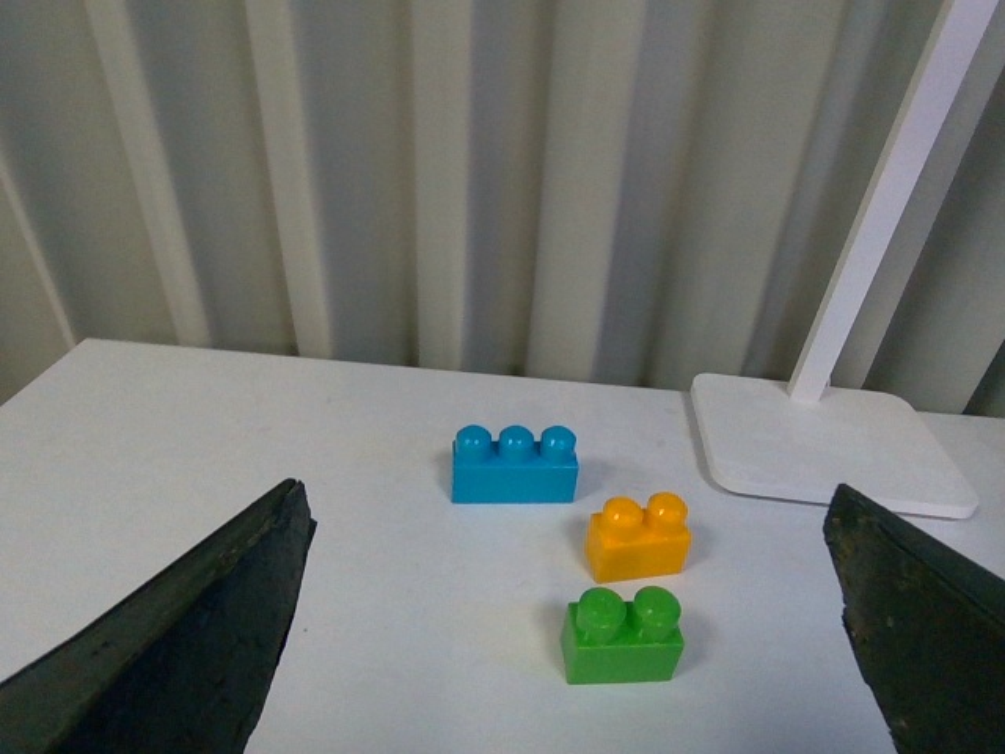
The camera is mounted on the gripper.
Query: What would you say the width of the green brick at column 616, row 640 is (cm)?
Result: Approx. 6.8 cm.
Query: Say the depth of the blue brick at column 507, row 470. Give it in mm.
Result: Approx. 480 mm.
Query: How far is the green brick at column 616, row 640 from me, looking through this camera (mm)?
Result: Approx. 358 mm.
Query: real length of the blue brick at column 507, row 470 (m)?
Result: Approx. 0.095 m.
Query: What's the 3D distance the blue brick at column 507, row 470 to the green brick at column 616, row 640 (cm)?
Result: Approx. 15.9 cm.
